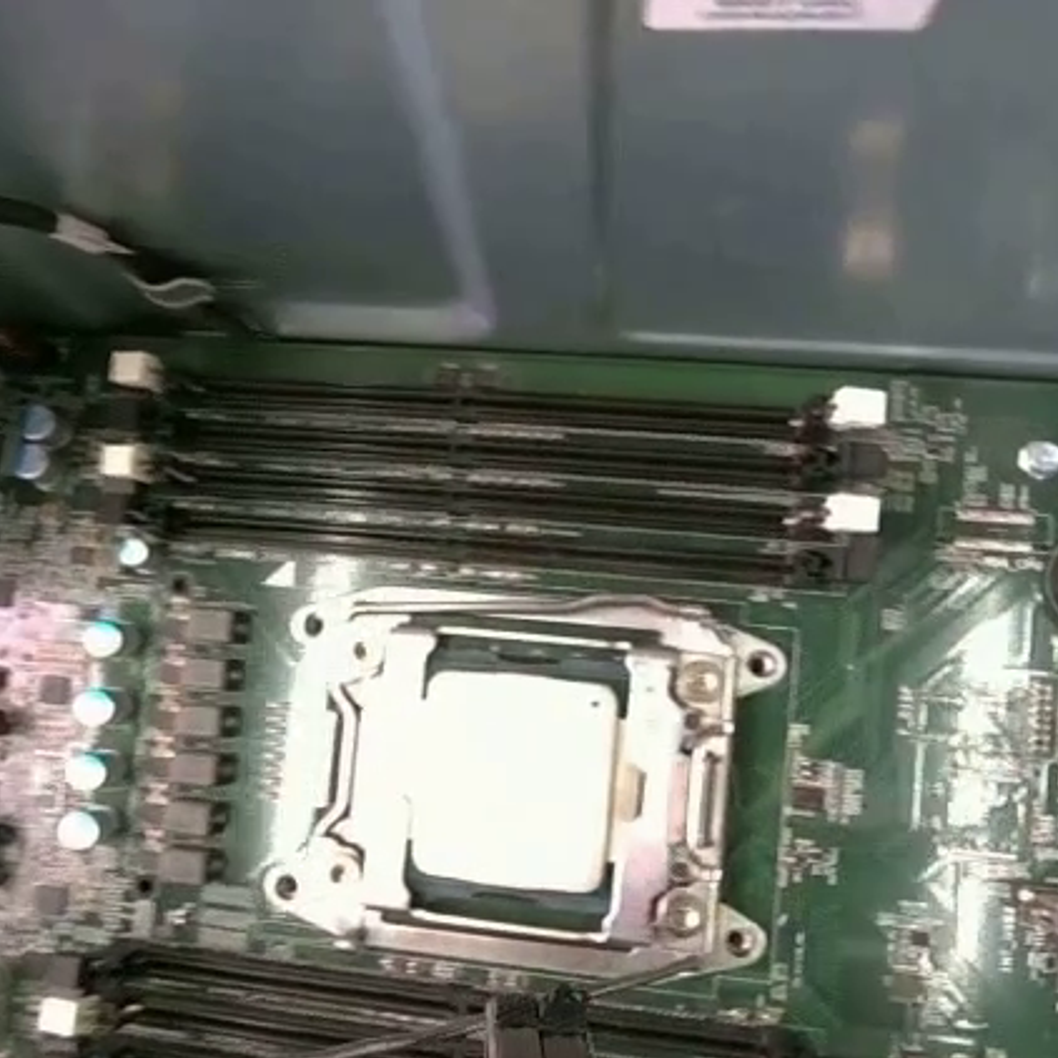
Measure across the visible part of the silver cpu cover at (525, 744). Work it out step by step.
Actual size: about 7.5 cm
Opposite edges: (510, 963), (536, 598)
Size in the image = sqrt((536 - 510)^2 + (963 - 598)^2) = 366 px
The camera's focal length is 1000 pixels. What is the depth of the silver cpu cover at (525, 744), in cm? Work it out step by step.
Distance = focal length * actual size / size in the image = 1000 * 7.5 / 366 = 20.5 cm
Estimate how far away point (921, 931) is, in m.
0.195
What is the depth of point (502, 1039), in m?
0.143
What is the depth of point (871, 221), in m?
0.151
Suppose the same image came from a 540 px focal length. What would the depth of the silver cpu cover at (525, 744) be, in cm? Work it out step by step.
Distance = focal length * actual size / size in the image = 540 * 7.5 / 366 = 11.1 cm
